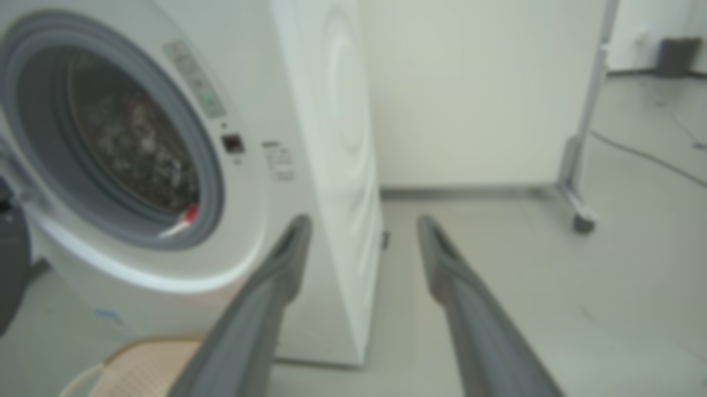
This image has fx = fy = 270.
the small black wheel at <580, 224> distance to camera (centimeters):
74.7
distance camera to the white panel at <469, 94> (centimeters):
76.3
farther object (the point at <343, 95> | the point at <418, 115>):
point at <418, 115>
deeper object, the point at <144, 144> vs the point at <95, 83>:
point at <144, 144>
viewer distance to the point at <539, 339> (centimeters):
53.2
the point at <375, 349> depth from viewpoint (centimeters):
56.9
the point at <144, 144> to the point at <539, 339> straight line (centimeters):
87.3
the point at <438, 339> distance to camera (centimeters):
56.4
